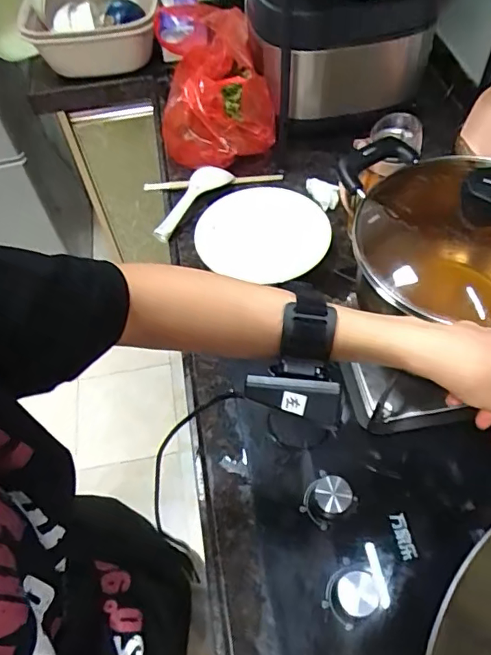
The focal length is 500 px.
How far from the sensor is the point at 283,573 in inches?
20.32

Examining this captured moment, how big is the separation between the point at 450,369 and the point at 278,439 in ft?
0.97

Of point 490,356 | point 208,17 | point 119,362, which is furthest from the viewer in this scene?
point 119,362

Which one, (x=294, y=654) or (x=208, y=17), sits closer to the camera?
(x=294, y=654)

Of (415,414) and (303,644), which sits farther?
(415,414)

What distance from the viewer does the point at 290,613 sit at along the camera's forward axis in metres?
0.49

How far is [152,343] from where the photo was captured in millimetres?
365

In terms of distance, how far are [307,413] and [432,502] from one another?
0.928 ft

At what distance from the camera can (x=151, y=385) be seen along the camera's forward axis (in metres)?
1.46

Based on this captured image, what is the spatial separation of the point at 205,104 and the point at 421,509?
66.4cm

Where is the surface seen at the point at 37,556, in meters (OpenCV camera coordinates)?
(-0.132, 0.144, 0.316)

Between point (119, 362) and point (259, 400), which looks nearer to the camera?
point (259, 400)

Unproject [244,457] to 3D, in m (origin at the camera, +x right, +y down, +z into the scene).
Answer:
(-0.002, 0.153, 0.586)

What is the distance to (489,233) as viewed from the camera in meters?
0.57

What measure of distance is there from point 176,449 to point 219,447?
30.33 inches

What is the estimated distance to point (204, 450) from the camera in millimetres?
596

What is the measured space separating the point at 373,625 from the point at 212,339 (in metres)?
0.34

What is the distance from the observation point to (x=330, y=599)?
1.635 feet

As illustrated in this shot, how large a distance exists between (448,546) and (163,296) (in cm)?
40.3

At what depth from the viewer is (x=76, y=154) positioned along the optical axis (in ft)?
3.92

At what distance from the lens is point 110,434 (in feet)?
4.62

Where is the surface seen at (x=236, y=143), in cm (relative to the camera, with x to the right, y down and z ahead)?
(-1.5, -29.8, 80.9)

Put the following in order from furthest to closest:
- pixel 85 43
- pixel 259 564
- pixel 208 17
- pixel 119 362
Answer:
pixel 119 362 → pixel 85 43 → pixel 208 17 → pixel 259 564
